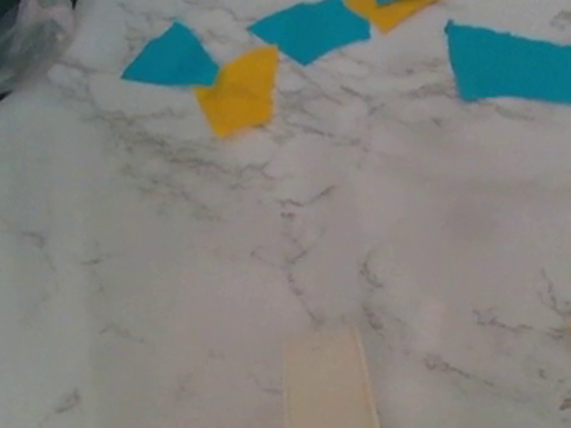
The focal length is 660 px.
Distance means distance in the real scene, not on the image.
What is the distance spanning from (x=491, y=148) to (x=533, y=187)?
0.094 feet

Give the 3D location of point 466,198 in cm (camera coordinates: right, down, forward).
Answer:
(8.3, -0.7, 29.7)

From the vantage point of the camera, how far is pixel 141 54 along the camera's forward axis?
1.339 feet

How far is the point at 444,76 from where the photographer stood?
13.11 inches

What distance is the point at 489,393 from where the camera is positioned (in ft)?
0.84

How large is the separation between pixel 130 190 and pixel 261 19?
4.92 inches

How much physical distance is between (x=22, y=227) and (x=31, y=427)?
0.365 ft

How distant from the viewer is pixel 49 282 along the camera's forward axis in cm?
35.1

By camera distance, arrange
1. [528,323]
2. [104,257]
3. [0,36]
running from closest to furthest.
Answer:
[528,323] < [104,257] < [0,36]

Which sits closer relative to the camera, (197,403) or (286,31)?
(197,403)

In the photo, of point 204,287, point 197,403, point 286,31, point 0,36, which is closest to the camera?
point 197,403

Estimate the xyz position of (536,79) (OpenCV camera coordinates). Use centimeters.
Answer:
(12.3, -6.6, 31.4)

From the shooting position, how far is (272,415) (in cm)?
28.0

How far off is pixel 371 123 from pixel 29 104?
215mm

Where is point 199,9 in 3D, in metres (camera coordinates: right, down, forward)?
(-0.051, -0.124, 0.412)

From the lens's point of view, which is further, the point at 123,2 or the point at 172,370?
the point at 123,2

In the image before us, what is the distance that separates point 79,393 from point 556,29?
292mm

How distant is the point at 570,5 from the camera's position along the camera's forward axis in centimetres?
32.9

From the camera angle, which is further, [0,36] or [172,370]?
[0,36]

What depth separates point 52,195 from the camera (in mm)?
378

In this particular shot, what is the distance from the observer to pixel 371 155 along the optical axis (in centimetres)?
32.5

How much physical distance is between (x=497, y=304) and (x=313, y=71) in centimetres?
16.4

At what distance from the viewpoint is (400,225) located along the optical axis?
0.30 metres
